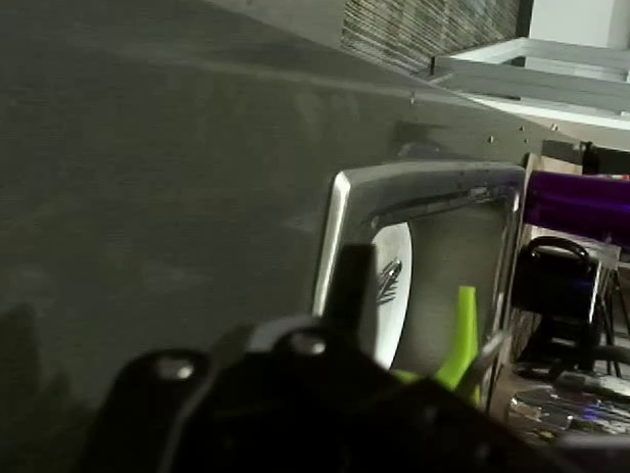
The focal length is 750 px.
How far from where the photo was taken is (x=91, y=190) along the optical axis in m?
0.192

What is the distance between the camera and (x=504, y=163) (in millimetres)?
707

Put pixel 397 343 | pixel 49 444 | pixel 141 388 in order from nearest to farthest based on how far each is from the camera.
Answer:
pixel 141 388
pixel 49 444
pixel 397 343

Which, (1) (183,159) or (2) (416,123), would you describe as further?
(2) (416,123)

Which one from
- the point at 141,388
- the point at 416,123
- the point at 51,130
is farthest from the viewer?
the point at 416,123

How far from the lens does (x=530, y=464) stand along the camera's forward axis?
0.269 feet

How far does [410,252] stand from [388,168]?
1.404 feet

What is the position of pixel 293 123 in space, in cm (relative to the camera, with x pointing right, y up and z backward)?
(-0.7, 4.2, -28.0)

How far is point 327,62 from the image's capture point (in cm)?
29.9

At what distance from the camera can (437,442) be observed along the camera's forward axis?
0.087 metres

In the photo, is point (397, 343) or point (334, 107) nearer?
point (334, 107)

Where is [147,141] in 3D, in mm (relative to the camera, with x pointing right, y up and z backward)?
(-43, 25, -207)

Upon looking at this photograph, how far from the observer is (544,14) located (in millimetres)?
4830

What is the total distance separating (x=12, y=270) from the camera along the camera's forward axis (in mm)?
176

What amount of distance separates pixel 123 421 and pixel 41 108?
3.67 inches

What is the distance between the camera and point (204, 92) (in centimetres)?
22.7

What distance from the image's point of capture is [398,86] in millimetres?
384

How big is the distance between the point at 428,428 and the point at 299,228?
21.7 centimetres

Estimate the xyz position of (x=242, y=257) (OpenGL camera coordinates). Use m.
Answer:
(-0.024, -0.007, -0.267)

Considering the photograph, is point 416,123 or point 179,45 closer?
point 179,45

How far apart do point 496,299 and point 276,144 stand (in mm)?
586

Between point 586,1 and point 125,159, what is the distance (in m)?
5.096

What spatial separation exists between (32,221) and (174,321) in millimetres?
69
